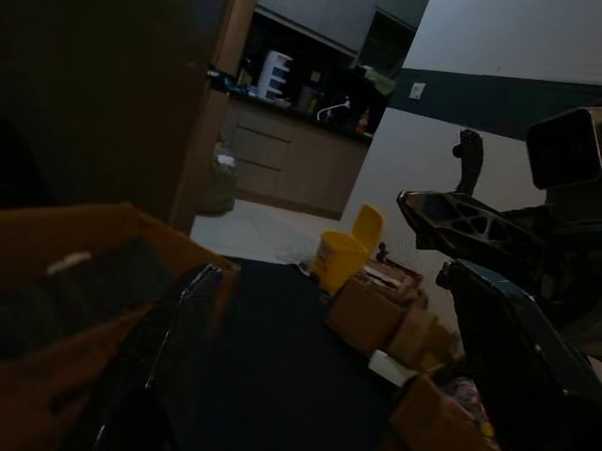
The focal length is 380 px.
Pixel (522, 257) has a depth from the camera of 16.6 centimeters.
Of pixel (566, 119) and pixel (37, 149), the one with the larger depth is pixel (37, 149).
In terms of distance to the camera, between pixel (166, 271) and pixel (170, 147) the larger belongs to pixel (170, 147).
